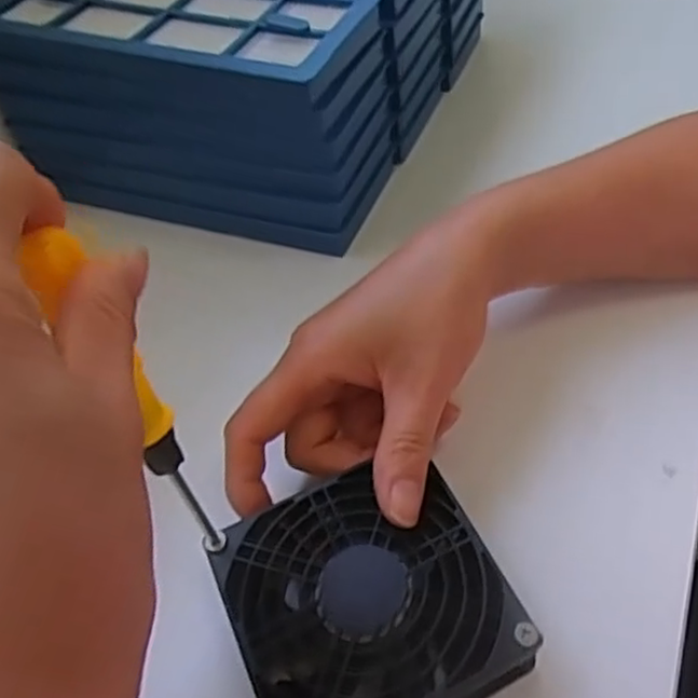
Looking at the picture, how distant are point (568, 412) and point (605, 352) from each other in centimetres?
3.9

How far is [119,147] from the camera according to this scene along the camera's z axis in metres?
0.41

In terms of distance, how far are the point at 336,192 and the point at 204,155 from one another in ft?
0.24

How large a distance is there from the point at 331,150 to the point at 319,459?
153mm

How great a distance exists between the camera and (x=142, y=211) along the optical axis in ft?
1.48

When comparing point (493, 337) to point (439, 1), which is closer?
point (493, 337)

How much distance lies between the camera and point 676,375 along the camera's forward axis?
0.33 meters

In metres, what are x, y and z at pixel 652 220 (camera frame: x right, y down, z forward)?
(0.140, -0.059, 0.326)

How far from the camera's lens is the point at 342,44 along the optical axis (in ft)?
1.18

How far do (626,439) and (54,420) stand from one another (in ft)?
0.84

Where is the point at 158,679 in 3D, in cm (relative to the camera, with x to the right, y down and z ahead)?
(-7.1, 12.5, 29.2)

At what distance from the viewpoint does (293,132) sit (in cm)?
35.5

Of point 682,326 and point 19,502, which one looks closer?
point 19,502

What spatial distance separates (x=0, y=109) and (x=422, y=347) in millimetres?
298

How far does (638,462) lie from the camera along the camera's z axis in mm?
316

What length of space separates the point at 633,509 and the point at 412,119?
1.024ft

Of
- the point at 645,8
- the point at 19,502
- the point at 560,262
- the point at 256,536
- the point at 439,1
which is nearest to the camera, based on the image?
the point at 19,502

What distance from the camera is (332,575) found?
0.27 metres

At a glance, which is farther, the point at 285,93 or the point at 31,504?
the point at 285,93

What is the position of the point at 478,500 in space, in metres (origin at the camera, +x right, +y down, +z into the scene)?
(0.056, 0.065, 0.314)

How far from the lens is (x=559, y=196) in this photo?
316mm

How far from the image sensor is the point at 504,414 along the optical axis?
13.16 inches

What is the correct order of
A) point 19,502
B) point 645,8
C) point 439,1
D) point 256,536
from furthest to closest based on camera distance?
point 645,8, point 439,1, point 256,536, point 19,502
